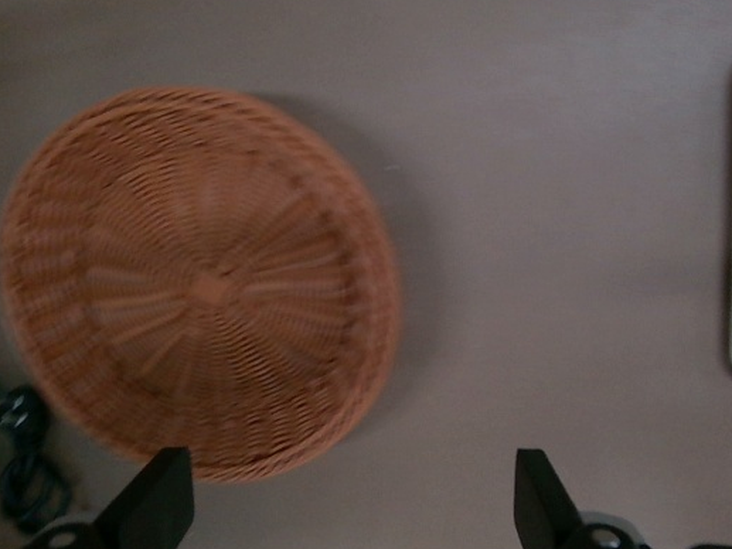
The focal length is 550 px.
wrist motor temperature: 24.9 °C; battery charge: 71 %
### What depth does the camera see the spot at (668,518) at? Answer in a sentence.
In camera coordinates, the spot at (668,518) has a depth of 45.4 cm.

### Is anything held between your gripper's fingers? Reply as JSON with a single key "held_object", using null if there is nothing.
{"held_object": null}

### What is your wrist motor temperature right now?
24.9 °C

### Please estimate how far the spot at (382,278) lies from the basket near (196,280). Answer in a sentence.
The real-world distance between the spot at (382,278) and the basket near (196,280) is approximately 15.9 cm.

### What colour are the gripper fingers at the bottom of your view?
Black

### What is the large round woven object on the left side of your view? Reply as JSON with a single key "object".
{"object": "wicker basket"}

### Report the depth value at the basket near (196,280). Answer in a sentence.
Along the camera's viewing axis, the basket near (196,280) is 43.8 cm out.

